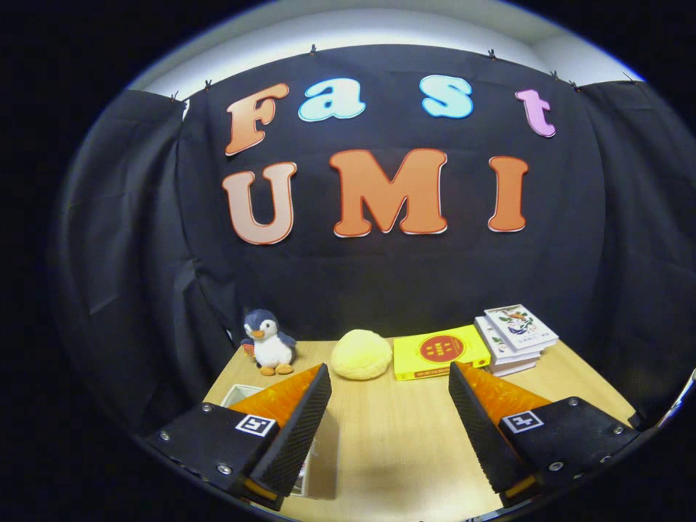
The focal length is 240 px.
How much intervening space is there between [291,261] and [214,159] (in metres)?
0.603

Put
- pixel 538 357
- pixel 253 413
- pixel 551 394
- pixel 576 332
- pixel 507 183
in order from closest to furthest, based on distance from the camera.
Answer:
pixel 253 413 → pixel 551 394 → pixel 538 357 → pixel 507 183 → pixel 576 332

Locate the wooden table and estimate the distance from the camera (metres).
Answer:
(391, 443), 0.345 metres

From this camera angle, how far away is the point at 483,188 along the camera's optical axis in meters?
0.644

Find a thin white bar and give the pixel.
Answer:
(678,403)

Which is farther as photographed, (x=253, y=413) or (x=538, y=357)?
(x=538, y=357)

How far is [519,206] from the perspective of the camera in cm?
63.8

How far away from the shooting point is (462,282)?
2.453 feet

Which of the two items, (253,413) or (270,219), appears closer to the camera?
(253,413)

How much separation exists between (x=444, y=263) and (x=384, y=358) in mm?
404

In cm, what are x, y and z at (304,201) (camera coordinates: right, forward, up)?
(-14.9, 75.3, 22.3)

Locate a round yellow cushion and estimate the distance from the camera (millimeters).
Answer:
[360, 354], 547 millimeters

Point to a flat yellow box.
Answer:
(440, 353)

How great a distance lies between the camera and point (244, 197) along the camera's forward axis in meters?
0.796

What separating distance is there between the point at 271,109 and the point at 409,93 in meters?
0.492

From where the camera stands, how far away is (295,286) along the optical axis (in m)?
0.857

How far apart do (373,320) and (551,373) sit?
63.7 centimetres

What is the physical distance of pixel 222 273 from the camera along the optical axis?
3.026ft

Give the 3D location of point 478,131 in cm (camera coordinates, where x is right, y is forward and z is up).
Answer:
(39.8, 58.0, 49.8)

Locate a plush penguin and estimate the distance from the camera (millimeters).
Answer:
(269, 342), 618 millimeters

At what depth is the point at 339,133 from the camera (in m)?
0.663

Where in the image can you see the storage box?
(322,464)

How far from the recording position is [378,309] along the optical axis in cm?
82.2
